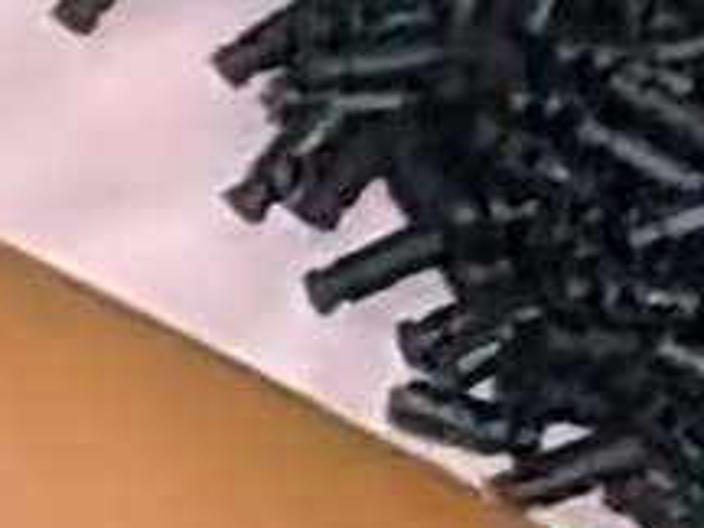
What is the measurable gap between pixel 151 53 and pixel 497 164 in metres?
0.073

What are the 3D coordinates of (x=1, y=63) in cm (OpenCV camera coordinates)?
(-6.5, -3.7, 43.6)

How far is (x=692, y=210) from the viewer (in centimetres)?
40.2

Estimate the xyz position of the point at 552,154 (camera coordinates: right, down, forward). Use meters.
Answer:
(0.034, -0.018, 0.408)

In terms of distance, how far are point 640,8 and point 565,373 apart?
7.3cm

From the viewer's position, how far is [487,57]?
16.57 inches

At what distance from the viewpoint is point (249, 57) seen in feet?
1.435

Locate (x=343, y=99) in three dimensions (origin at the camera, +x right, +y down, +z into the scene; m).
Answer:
(-0.002, -0.029, 0.424)

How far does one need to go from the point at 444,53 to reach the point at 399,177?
2.3cm

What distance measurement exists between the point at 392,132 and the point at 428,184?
1.2 centimetres

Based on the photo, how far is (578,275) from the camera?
39.9 cm

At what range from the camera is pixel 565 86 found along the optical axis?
0.413 metres

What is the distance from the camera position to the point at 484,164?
1.350 ft

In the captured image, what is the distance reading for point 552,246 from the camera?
15.90 inches

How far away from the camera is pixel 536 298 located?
1.310ft

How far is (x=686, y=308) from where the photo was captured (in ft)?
1.305
